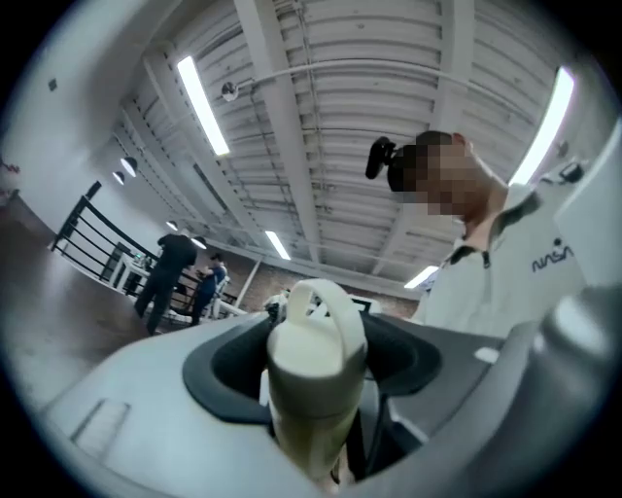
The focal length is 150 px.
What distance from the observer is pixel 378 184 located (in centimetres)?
190.8

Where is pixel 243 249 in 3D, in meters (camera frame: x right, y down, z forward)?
(-2.434, 0.176, 4.919)

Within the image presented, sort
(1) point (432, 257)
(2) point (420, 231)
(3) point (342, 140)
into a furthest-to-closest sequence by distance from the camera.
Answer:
(1) point (432, 257)
(2) point (420, 231)
(3) point (342, 140)

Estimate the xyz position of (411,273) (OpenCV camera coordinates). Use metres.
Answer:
(2.612, 0.770, 3.382)

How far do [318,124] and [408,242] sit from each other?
2.64 meters

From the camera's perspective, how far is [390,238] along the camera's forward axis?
2475 mm

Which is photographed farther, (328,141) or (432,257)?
(432,257)

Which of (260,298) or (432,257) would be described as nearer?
(432,257)

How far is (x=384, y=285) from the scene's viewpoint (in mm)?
3840

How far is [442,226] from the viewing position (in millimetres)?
2016

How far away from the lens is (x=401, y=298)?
3.69 meters

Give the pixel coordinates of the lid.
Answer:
[314,327]

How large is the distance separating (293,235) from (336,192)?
1.95m

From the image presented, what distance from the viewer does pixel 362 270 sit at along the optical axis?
416.9cm

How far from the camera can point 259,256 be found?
4.76 m

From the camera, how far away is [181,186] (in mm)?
3097

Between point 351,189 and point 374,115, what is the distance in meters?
1.09

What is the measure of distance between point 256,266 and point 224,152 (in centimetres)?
374.0
